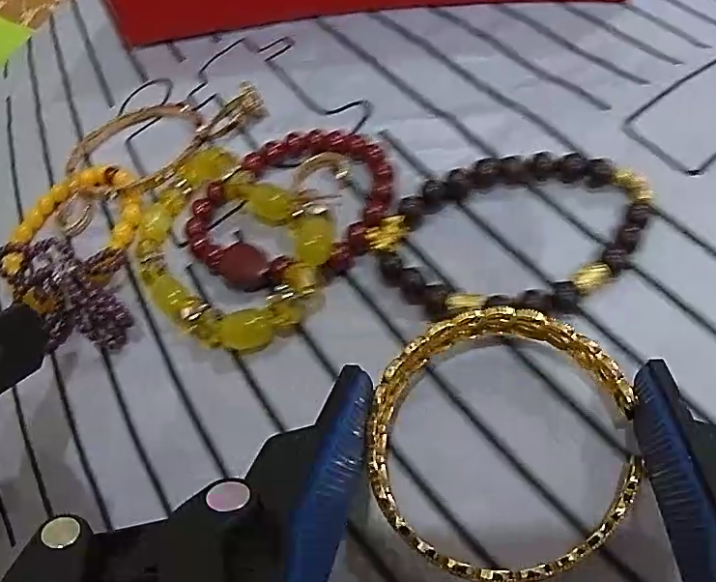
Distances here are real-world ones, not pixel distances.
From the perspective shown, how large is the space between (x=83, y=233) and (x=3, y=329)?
0.233 feet

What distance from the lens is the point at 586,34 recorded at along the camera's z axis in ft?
0.621

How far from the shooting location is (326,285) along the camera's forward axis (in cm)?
16.1

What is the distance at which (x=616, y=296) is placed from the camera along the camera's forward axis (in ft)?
0.442

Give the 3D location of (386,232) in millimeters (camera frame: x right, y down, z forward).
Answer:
(8, -15, 159)

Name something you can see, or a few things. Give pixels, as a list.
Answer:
- gold bangle (504, 457)

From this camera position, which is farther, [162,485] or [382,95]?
[382,95]

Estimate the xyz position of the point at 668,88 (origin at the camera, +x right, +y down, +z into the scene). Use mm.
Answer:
(97, -65, 165)

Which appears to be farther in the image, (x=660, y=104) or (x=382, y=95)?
(x=382, y=95)

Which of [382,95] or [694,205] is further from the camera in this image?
[382,95]

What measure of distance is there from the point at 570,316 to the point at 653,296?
2.1 cm

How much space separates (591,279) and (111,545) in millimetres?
117

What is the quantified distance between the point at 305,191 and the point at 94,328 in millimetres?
77

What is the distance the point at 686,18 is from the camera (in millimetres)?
183

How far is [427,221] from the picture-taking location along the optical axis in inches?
6.42

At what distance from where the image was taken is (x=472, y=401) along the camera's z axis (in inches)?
5.19

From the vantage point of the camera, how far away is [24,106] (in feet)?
0.896

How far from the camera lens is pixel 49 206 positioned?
0.702 ft
